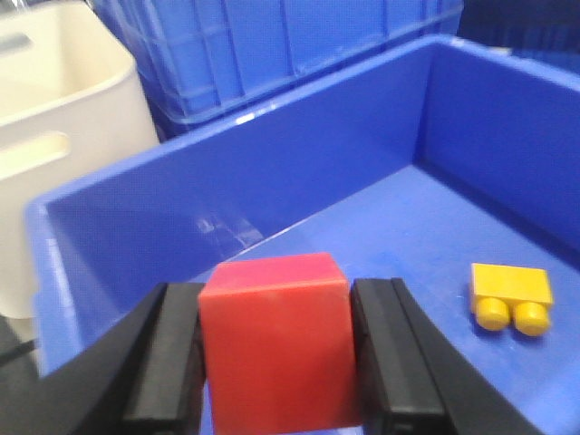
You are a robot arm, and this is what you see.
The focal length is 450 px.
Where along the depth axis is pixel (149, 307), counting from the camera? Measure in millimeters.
About 100 mm
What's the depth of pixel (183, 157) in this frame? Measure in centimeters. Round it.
About 43 cm
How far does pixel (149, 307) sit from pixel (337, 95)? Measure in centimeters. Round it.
About 42 cm
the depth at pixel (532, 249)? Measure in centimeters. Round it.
About 47 cm
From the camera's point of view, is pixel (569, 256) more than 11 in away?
Yes
